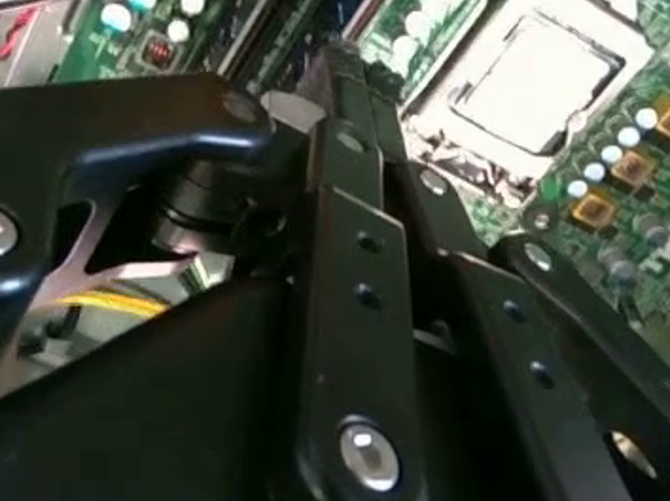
camera range to the square processor socket:
20.9 cm
the square processor socket real width:
5.5 cm
